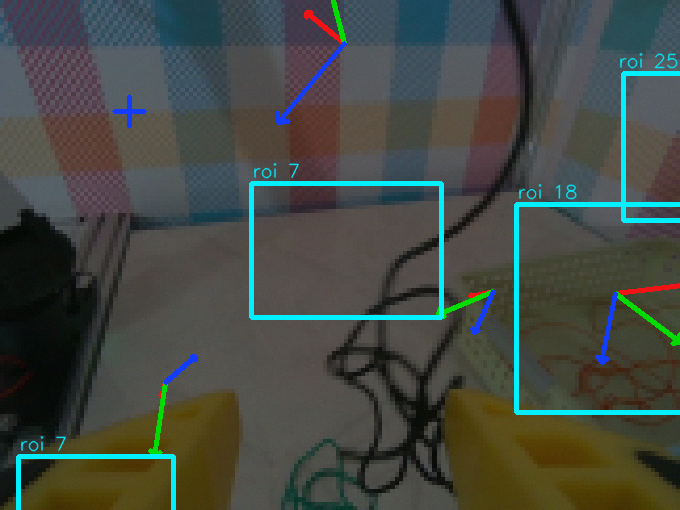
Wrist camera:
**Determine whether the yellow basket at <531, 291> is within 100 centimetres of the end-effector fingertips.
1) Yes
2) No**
1

